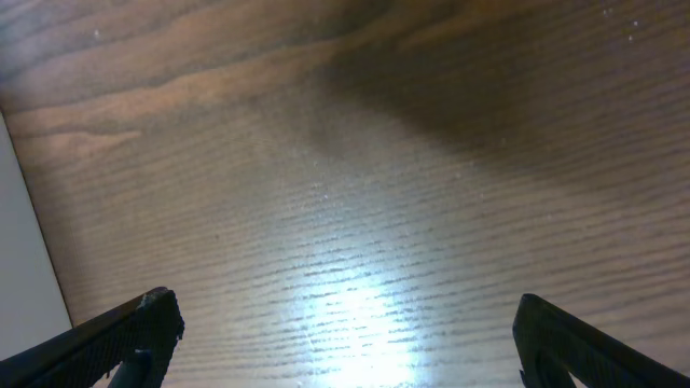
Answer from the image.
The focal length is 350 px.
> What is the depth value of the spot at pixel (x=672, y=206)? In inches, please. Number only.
5.6
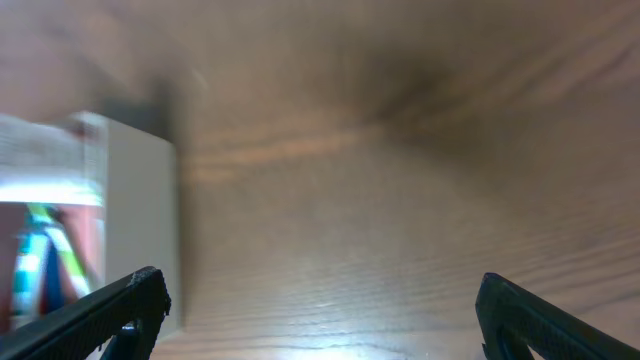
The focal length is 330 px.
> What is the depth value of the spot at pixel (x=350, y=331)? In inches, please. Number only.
10.8
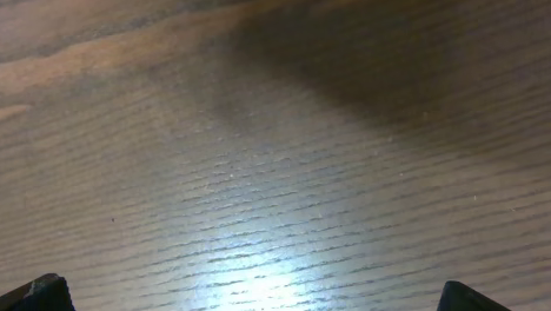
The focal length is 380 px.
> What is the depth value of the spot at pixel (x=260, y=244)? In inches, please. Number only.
6.7
